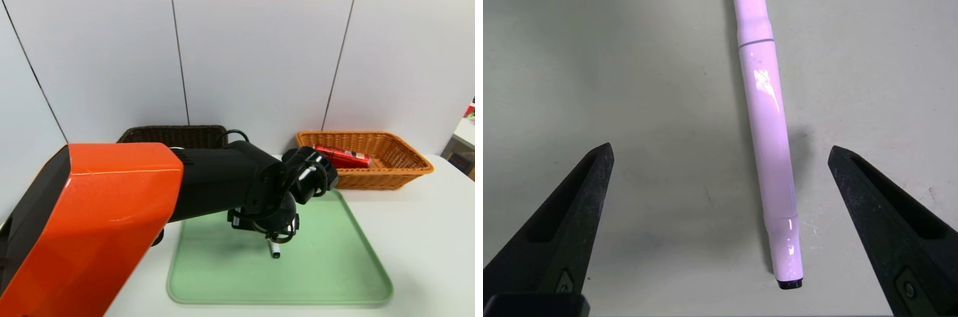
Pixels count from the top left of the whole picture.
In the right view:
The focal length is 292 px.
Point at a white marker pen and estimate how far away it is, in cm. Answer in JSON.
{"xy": [770, 146], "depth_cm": 13.5}
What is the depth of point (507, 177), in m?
0.152
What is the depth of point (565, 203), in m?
0.088
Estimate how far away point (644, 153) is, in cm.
14.9
